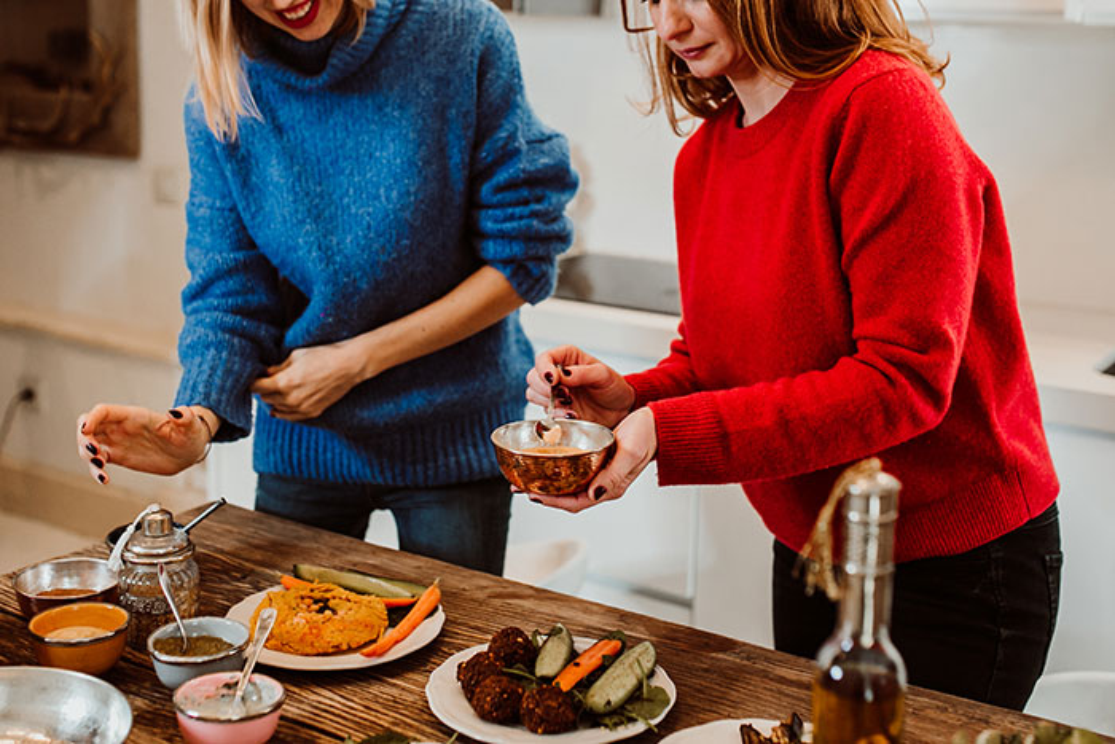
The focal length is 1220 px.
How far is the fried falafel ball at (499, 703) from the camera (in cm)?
111.6
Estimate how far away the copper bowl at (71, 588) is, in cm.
131.4
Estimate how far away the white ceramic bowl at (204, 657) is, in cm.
115.3
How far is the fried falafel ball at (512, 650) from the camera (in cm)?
119.2
